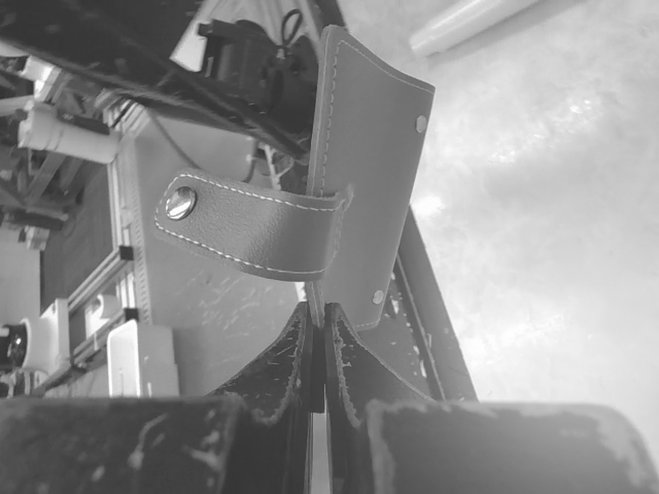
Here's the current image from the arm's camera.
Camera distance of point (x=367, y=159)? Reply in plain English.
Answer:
154 mm, roughly.
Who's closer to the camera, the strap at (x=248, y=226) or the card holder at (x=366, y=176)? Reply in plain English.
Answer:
The strap sits closer.
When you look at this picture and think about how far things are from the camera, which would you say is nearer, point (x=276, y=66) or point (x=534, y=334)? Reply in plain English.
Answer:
Point (x=534, y=334) is closer.
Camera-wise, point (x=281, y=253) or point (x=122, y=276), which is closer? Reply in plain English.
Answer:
The closer one is point (x=281, y=253).
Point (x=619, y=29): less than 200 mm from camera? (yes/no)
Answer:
No
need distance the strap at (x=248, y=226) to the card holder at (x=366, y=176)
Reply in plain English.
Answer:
roughly 62 mm
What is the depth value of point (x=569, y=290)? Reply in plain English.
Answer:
Somewhere near 322 mm.
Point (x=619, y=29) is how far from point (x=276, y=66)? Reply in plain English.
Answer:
The distance is about 304 mm.
